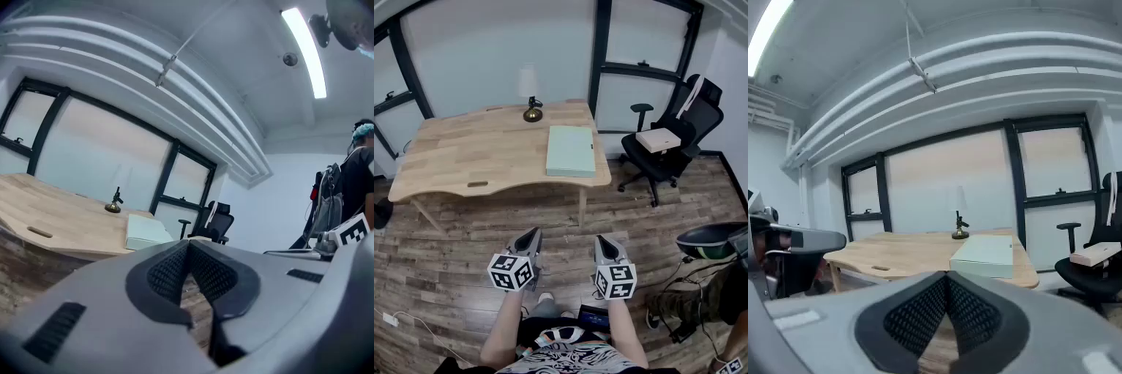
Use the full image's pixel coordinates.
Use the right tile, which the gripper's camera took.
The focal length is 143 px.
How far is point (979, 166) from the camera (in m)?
1.462
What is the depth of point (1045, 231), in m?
1.298
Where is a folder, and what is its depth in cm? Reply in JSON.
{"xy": [984, 254], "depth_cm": 53.3}
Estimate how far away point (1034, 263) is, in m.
1.353
